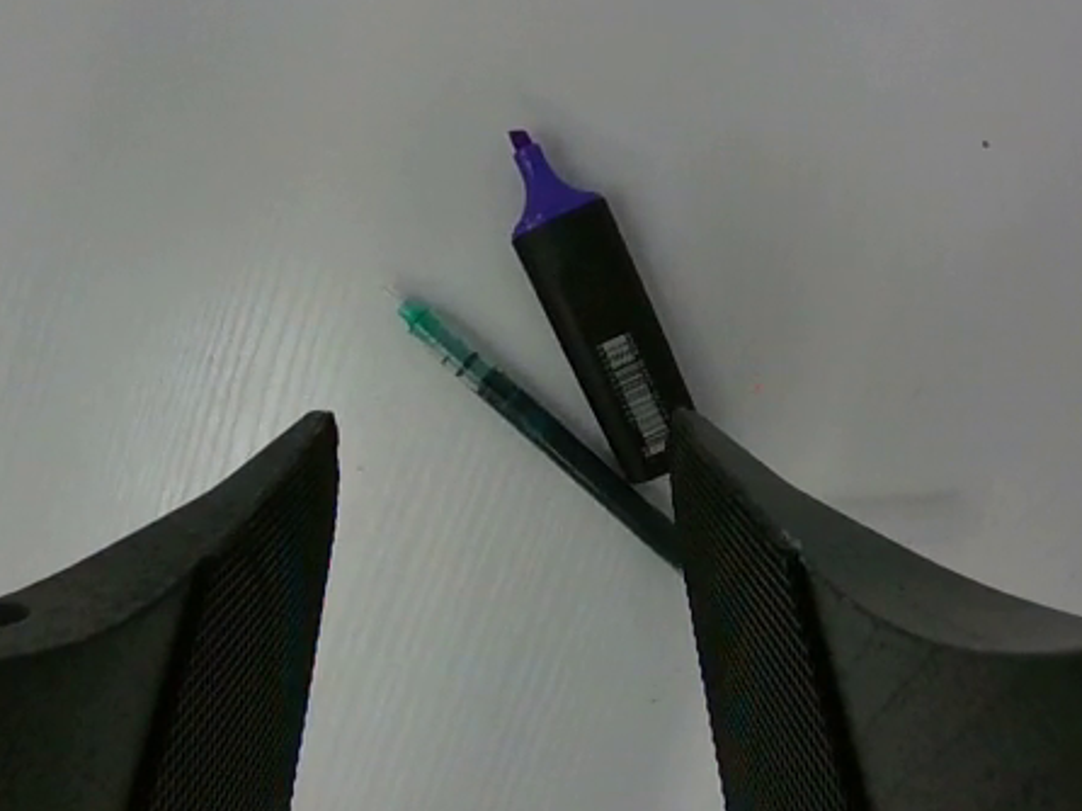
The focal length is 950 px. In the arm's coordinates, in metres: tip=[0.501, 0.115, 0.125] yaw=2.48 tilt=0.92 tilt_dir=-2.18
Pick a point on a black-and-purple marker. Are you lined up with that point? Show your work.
Black-and-purple marker: at (568, 239)
Going straight down, the gripper lands at: (533, 404)
Gap right in the picture ≈ 0.010 m
Gap up in the picture ≈ 0.044 m
Picture right, in the arm's axes = (cos(yaw), sin(yaw)) = (cos(2.48), sin(2.48)) = (-0.789, 0.614)
Picture up, in the arm's axes = (-sin(yaw), cos(yaw)) = (-0.614, -0.789)
Move = gap right · picture right + gap up · picture up = 0.010 · (-0.789, 0.614) + 0.044 · (-0.614, -0.789) = (-0.035, -0.029) m
New position = tip + move = (0.501, 0.115) + (-0.035, -0.029) = (0.466, 0.086) m
Length of the move = √((-0.035)² + (-0.029)²) = 0.045 m
Lined up (within 0.02 m)? 0.045 ≥ 0.02, so no
